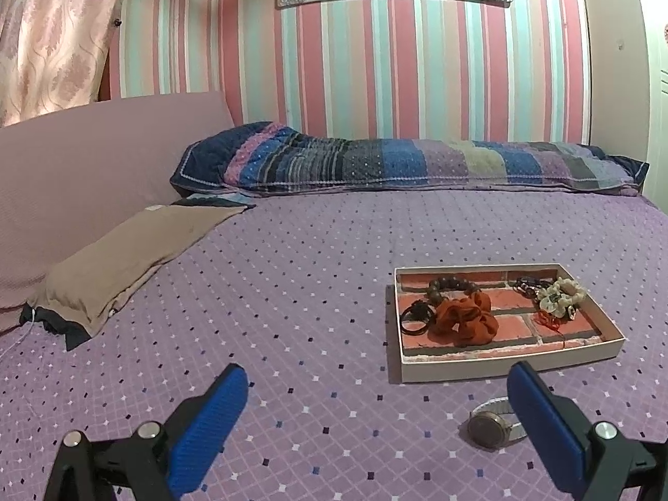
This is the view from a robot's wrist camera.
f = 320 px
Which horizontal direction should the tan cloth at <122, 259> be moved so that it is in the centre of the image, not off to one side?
right
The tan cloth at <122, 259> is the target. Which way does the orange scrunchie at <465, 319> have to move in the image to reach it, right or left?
left
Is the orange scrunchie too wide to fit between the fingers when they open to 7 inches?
no
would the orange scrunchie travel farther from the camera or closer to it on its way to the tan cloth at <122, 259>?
farther
